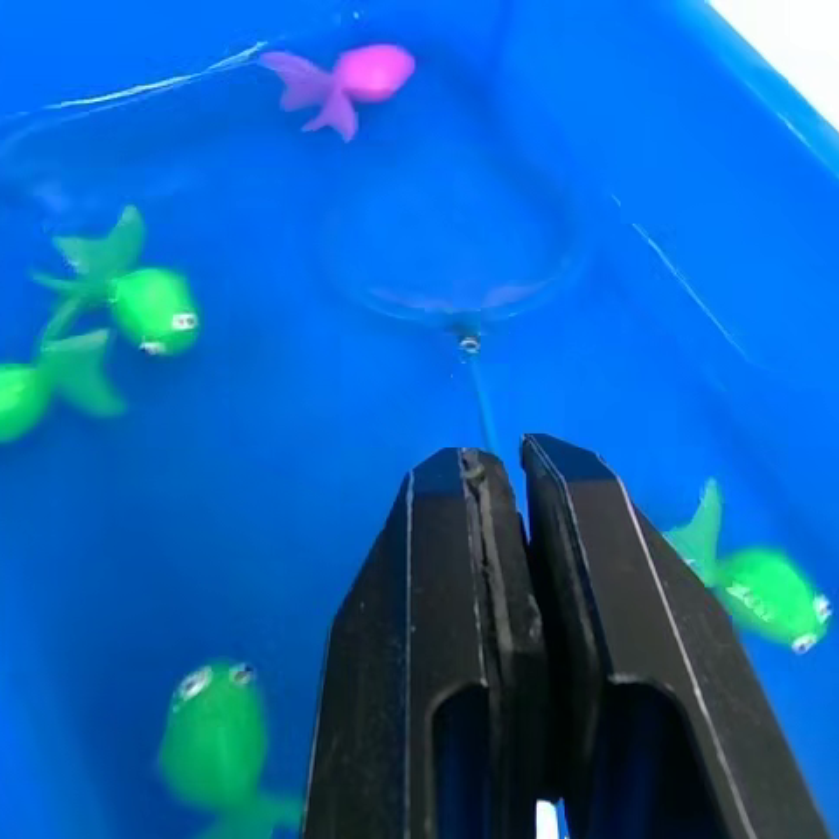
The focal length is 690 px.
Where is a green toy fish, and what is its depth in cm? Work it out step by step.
Position in the image: (757, 584)
Edge pixels: (694, 517), (814, 644)
Size in the image = √((814 − 694)² + (644 − 517)²) = 175 px
Physical size ≈ 3.4 cm
Distance = focal length × physical size / size in the image = 690 × 3.4 / 175 = 13.4 cm
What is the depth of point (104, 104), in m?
0.176
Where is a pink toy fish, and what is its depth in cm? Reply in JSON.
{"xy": [369, 74], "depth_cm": 18.4}
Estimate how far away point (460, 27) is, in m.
0.187
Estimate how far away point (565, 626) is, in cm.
6.3
